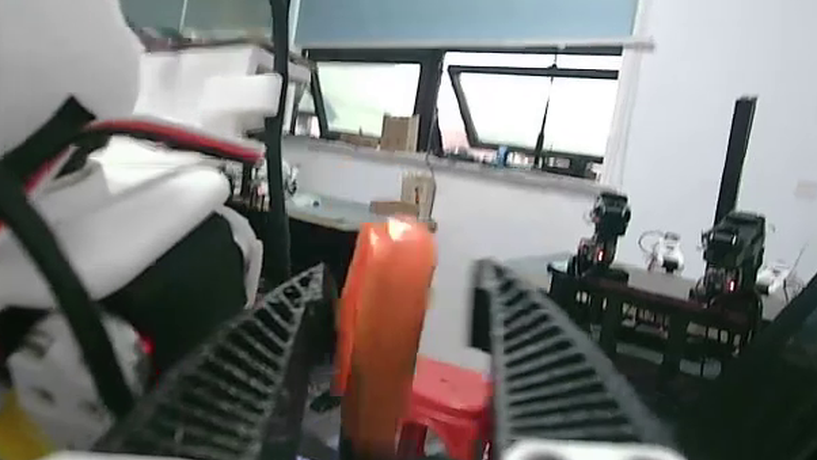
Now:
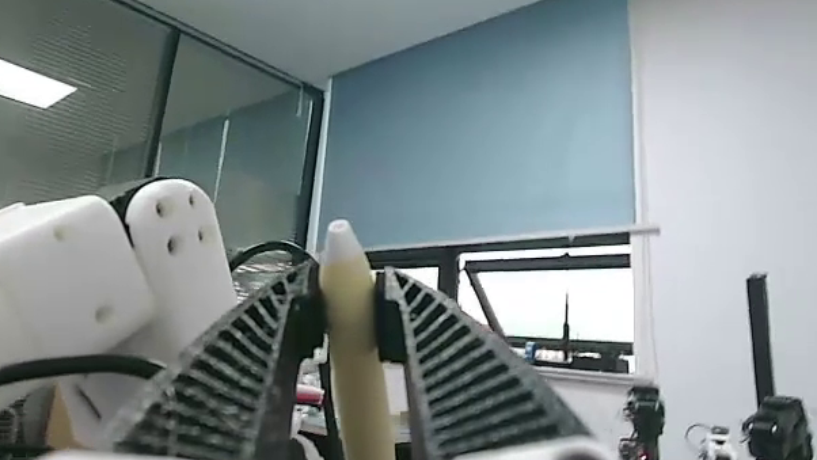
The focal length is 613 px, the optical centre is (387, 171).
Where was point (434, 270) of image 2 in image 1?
[416, 67]
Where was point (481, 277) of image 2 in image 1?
[463, 80]
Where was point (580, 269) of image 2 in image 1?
[565, 77]
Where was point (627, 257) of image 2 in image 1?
[616, 71]
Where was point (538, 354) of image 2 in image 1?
[509, 157]
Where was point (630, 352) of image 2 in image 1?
[600, 160]
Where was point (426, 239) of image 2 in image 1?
[412, 38]
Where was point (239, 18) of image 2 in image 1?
out of view
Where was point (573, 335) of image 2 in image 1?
[546, 146]
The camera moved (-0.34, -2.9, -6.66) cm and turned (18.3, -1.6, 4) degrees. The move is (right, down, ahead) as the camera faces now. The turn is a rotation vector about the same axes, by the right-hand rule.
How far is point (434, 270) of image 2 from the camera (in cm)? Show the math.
In image 1: (416, 67)
Lens distortion: small
With the camera's turn undone = (416, 67) rotated by (-18.3, 1.6, -4) degrees = (433, 262)
Disparity in y = 262 - 270 = -8 px, too small to triangulate
Depth ≈ 280.6 cm
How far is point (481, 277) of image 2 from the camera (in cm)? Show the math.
In image 1: (463, 80)
Lens distortion: small
With the camera's turn undone = (463, 80) rotated by (-18.3, 1.6, -4) degrees = (481, 272)
Disparity in y = 272 - 277 = -5 px, too small to triangulate
Depth ≈ 263.5 cm
